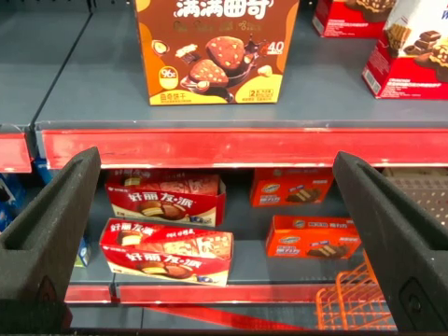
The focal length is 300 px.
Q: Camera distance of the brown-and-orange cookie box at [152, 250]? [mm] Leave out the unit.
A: 502
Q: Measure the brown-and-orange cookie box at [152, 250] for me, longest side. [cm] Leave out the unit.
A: 22.0
